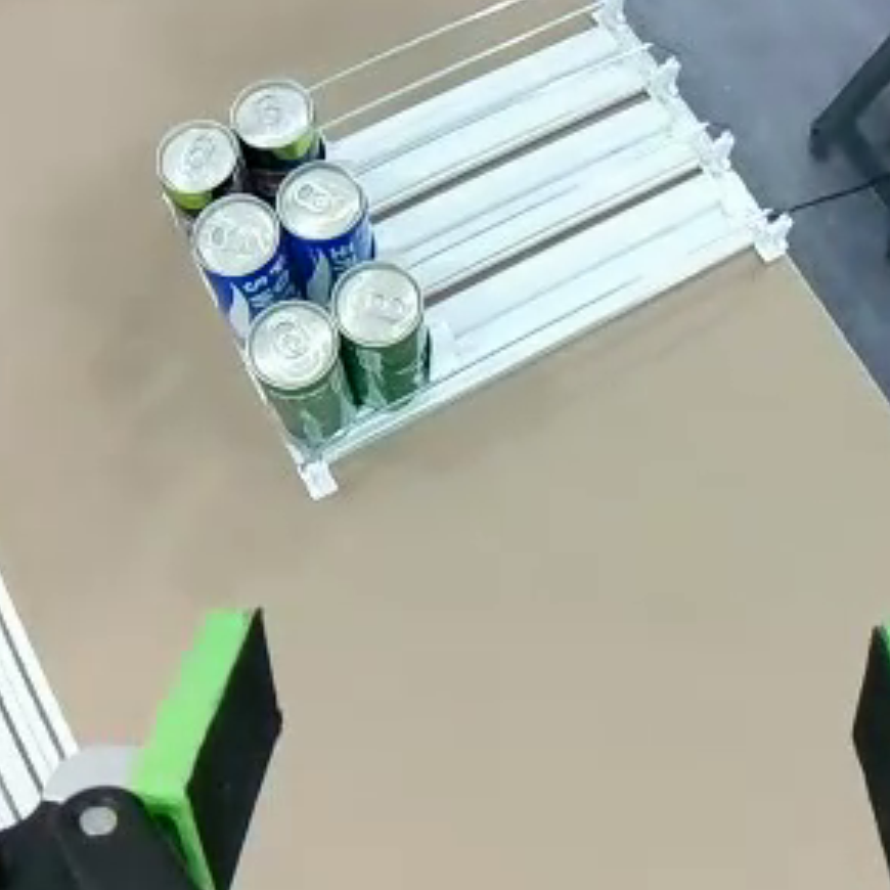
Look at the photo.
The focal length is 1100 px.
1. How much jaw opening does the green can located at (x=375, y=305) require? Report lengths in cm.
Roughly 4.4 centimeters.
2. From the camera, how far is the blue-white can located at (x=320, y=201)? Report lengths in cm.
Roughly 62.6 centimeters.
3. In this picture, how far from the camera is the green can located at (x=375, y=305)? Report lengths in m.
Roughly 0.608 meters.
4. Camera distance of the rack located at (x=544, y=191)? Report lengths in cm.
Roughly 79.3 centimeters.
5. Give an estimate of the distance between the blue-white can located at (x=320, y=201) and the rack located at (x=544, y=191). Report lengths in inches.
Roughly 8.4 inches.
